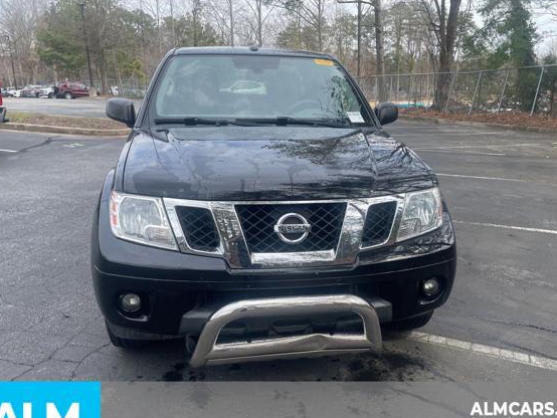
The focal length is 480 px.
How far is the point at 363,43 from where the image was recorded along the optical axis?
47.4 m

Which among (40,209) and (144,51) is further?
(144,51)

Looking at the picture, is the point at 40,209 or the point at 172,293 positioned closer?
the point at 172,293

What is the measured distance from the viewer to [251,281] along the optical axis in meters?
2.19

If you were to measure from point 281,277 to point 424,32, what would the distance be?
3871cm

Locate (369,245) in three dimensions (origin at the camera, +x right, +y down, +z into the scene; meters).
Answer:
(0.44, 0.18, 2.32)

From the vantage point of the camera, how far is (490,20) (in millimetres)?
21483

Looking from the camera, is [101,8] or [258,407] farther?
[101,8]

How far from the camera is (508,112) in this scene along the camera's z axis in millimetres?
19408

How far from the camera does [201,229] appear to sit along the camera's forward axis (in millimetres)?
2257

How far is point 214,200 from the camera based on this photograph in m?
2.23

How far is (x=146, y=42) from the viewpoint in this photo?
57.4 meters

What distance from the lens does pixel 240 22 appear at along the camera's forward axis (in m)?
44.1

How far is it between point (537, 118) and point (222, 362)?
1900cm

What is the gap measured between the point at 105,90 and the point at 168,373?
53830 millimetres

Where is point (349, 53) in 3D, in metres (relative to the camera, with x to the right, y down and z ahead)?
(7.32, -15.99, 49.39)

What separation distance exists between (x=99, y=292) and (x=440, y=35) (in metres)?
24.5

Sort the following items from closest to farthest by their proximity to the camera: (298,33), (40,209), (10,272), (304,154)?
(304,154), (10,272), (40,209), (298,33)

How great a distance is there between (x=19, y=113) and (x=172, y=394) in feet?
59.1

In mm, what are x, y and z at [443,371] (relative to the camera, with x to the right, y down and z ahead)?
(954, 936, 2727)

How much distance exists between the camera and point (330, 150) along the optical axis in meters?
2.76

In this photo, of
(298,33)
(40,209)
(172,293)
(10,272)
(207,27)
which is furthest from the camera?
(207,27)

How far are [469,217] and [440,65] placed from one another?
20006 millimetres
